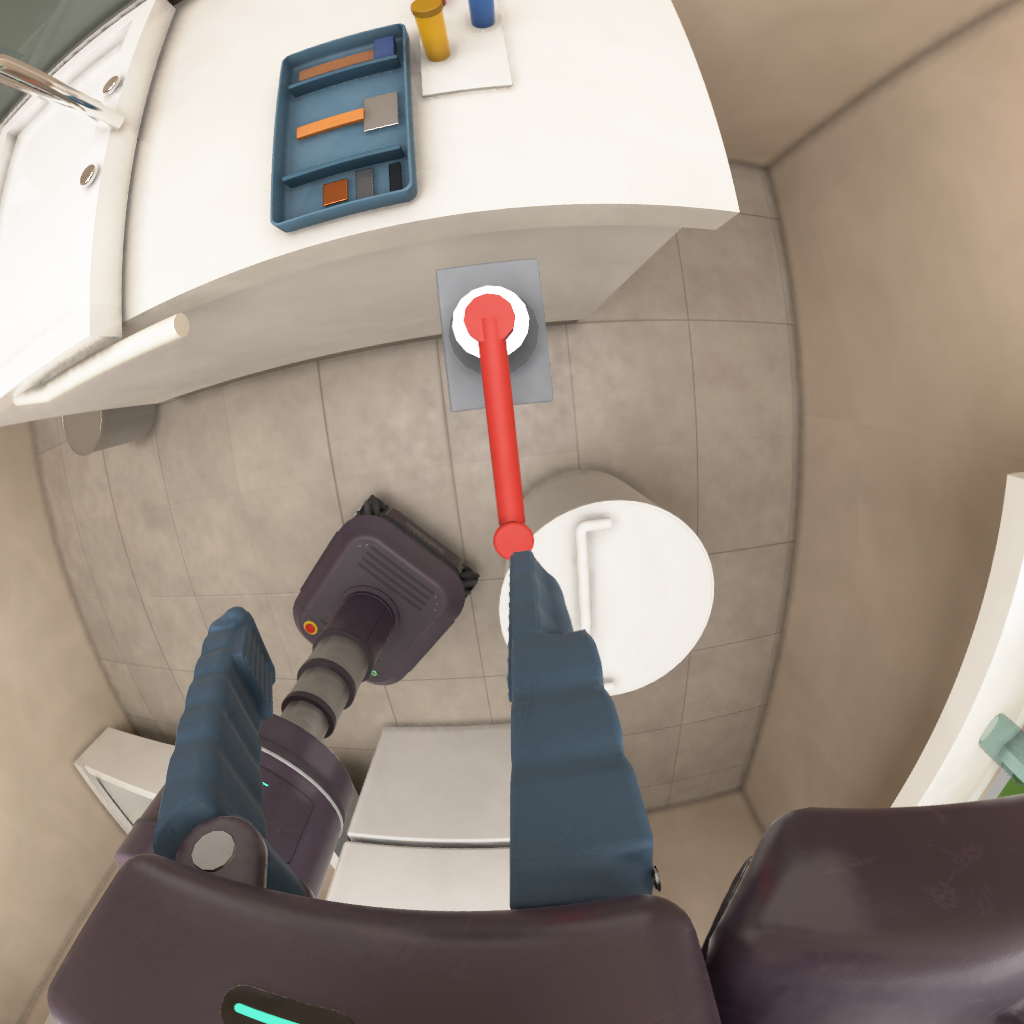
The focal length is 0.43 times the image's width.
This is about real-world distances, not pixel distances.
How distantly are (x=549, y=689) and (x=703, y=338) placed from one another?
1.37m

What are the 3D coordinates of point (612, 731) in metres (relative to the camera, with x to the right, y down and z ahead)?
(0.019, 0.042, 0.075)

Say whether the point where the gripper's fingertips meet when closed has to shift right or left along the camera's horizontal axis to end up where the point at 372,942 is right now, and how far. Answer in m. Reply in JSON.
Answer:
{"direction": "left", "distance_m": 0.019}

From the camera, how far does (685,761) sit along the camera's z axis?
64.46 inches

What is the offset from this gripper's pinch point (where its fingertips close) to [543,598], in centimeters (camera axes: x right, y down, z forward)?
(0.9, -0.5, -4.4)

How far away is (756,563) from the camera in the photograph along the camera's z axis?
138.5 centimetres

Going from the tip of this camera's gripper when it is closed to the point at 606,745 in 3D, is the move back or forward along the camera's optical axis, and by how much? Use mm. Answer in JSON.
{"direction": "back", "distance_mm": 118}

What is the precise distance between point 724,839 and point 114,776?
2833mm

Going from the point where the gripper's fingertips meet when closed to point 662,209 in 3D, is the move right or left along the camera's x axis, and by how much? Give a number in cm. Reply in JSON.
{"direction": "right", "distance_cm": 14.3}

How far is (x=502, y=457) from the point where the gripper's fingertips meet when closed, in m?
0.14

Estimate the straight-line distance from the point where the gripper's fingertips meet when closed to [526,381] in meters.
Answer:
0.23

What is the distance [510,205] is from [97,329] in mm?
465

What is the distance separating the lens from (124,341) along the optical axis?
332 millimetres

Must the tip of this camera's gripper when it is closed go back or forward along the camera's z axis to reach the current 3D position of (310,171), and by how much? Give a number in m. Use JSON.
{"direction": "forward", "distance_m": 0.104}

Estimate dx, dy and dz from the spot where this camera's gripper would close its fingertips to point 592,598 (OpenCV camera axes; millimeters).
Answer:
(169, 149, 722)

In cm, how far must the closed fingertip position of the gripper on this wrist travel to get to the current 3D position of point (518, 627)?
6.7

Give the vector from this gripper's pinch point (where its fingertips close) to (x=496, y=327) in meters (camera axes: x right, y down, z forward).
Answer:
(-0.012, -0.160, 0.093)

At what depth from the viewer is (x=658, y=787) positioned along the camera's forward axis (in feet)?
5.52

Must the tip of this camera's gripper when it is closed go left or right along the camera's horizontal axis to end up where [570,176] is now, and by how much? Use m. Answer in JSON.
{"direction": "right", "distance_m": 0.052}

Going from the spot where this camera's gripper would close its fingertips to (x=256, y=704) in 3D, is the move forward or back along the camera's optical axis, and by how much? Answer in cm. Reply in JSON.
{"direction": "back", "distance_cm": 5.1}
